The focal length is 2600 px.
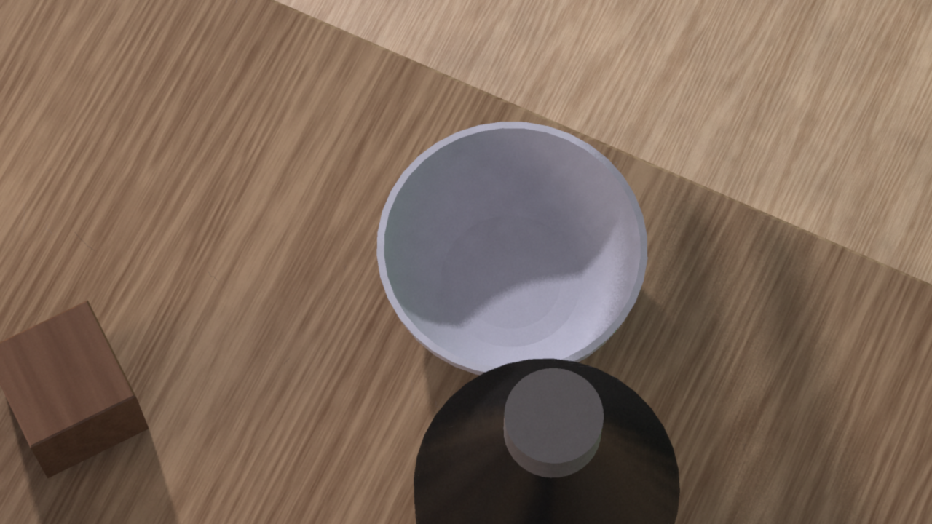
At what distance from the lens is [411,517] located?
3.587ft

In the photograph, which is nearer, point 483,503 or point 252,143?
point 483,503

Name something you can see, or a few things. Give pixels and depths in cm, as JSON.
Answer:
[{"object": "cube", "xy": [68, 389], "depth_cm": 106.4}]

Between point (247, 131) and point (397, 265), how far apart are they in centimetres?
10.4

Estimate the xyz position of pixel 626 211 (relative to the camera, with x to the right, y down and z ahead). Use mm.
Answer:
(68, -21, 1100)

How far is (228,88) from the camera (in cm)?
116.2

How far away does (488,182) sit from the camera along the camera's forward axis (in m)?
1.13

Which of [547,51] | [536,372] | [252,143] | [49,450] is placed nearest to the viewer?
[536,372]

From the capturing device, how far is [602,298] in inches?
43.74

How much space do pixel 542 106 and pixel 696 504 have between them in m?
1.00

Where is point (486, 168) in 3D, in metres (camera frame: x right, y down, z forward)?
(0.009, -0.040, 1.123)

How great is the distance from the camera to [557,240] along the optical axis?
3.712 feet

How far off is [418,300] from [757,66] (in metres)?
1.02

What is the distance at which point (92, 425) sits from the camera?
3.503ft

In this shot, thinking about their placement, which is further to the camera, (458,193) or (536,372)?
(458,193)

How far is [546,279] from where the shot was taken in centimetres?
112.6

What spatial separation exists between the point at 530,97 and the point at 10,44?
937 millimetres

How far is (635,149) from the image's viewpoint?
2055 millimetres
